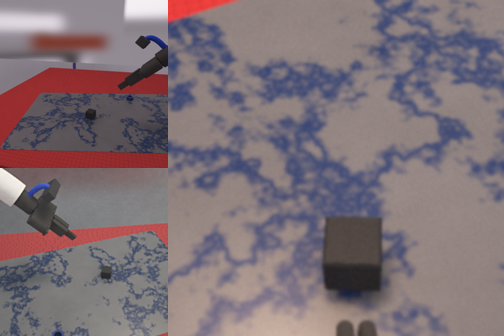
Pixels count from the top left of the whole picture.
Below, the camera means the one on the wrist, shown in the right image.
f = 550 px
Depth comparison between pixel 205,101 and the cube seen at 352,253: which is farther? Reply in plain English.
My answer is pixel 205,101.
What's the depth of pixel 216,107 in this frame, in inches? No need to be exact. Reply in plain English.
16 inches or so.
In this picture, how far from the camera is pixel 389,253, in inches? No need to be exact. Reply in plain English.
Around 13 inches.
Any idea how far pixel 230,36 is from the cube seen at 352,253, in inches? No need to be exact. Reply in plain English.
That's roughly 9 inches.
